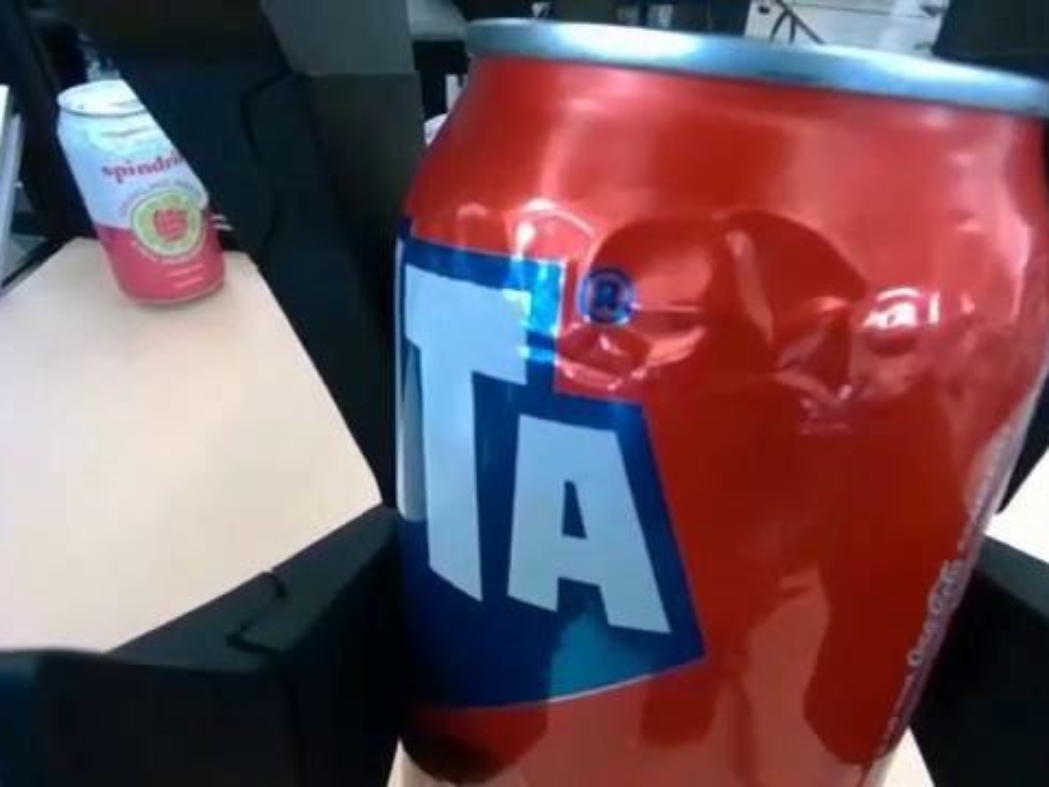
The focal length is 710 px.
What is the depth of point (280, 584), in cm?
7.1
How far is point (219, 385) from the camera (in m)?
0.406
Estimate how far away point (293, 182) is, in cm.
6.8
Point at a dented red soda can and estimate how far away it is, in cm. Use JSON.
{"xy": [724, 374], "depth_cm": 5.4}
